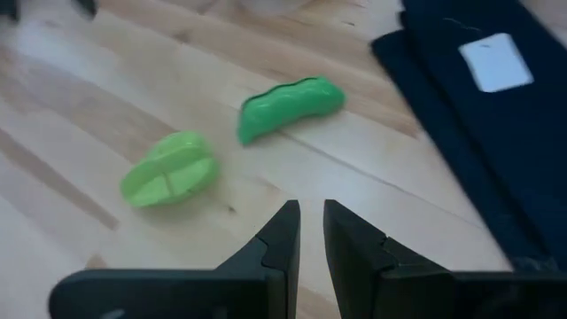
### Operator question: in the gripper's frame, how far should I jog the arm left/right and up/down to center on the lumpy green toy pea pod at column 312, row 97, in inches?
Right: 0.4 inches, up: 0.9 inches

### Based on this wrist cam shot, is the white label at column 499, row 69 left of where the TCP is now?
No

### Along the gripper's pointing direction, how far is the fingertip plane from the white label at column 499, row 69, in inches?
5.8 inches

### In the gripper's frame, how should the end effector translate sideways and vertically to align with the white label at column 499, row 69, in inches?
Right: 6.4 inches, up: 1.7 inches

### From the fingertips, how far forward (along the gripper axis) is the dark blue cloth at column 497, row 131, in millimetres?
109 millimetres

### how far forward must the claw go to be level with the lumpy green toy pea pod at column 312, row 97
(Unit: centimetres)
13.6 centimetres

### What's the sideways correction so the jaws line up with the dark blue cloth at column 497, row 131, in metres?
Right: 0.146 metres

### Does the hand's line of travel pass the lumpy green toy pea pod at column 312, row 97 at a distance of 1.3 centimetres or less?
No

